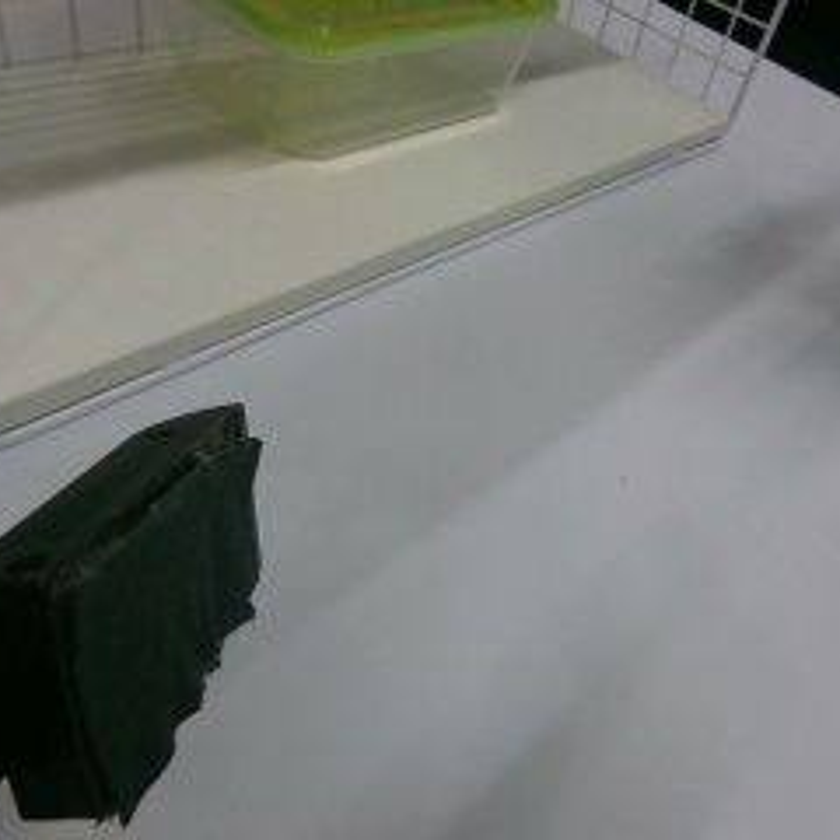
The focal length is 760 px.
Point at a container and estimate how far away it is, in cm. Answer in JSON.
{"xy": [372, 68], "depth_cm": 27.8}
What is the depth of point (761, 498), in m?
0.24
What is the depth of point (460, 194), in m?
0.30
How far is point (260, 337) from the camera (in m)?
0.24
